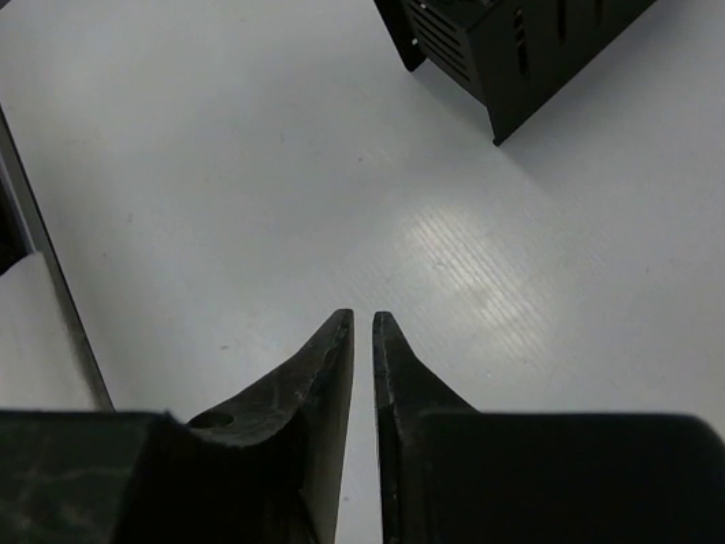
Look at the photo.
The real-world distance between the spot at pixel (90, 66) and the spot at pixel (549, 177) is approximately 19 in.
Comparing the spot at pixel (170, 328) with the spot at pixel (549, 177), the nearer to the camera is the spot at pixel (549, 177).
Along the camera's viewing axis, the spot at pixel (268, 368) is 16 in out.
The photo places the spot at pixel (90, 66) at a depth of 22 in.
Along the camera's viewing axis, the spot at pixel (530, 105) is 14 in out.
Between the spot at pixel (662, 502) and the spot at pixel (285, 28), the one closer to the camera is the spot at pixel (662, 502).
